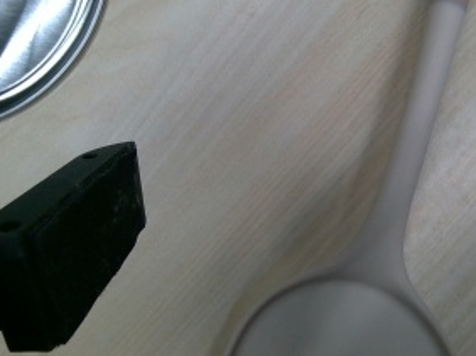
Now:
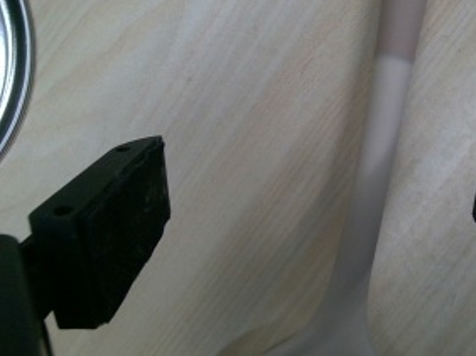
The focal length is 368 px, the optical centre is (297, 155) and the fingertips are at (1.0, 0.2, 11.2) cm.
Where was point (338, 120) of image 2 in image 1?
[387, 64]
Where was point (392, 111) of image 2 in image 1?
[441, 56]
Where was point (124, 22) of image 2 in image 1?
out of view
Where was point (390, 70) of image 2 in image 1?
[445, 14]
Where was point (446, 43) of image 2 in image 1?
out of view
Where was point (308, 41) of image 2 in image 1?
out of view
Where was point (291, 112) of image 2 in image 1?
[344, 53]
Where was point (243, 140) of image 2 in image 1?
[297, 75]
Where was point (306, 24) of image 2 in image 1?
out of view
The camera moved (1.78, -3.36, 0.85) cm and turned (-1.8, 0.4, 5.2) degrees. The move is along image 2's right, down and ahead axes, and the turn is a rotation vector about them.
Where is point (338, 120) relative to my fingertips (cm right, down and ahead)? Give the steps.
Match in image 1: (387, 64)
Lens distortion: small
Without the rotation = (387, 64) rotated by (1.8, -0.4, -5.2) degrees = (376, 44)
Shift in y = 44 - 120 = -76 px
Pixels from centre = 44 - 155 = -111 px
Depth = (focal length * move down - pixels from centre * move ahead) / shift = (368 * (-3.36) - (-111) * 0.85) / (-76) = (-1236.48 - (-94.35)) / (-76) = -1142.13 / (-76) = 15.0 cm
Right of the camera = (x - centre x) * depth / focal length = (338 - 297) * 15.0 / 368 = 1.7 cm
Down from the camera = (y - centre y) * depth / focal length = (120 - 155) * 15.0 / 368 = -1.4 cm
From the fingertips = (right, down, depth) - fingertips = (1.7, -1.4, 15.0) - (1.0, 0.2, 11.2) = (0.7, -1.6, 3.8) cm
If I closed now, would that point be between the fingertips? no
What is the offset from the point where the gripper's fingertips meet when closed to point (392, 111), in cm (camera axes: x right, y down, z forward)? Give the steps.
Match in image 1: (441, 56)
Lens distortion: small
Without the rotation = (441, 56) rotated by (1.8, -0.4, -5.2) degrees = (429, 31)
Shift in y = 31 - 111 = -80 px
Pixels from centre = 31 - 155 = -124 px
Depth = (focal length * move down - pixels from centre * move ahead) / shift = (368 * (-3.36) - (-124) * 0.85) / (-80) = (-1236.48 - (-105.4)) / (-80) = -1131.08 / (-80) = 14.1 cm
Right of the camera = (x - centre x) * depth / focal length = (392 - 297) * 14.1 / 368 = 3.6 cm
Down from the camera = (y - centre y) * depth / focal length = (111 - 155) * 14.1 / 368 = -1.7 cm
From the fingertips = (right, down, depth) - fingertips = (3.6, -1.7, 14.1) - (1.0, 0.2, 11.2) = (2.6, -1.9, 2.9) cm
If I closed now, would that point be between the fingertips? no
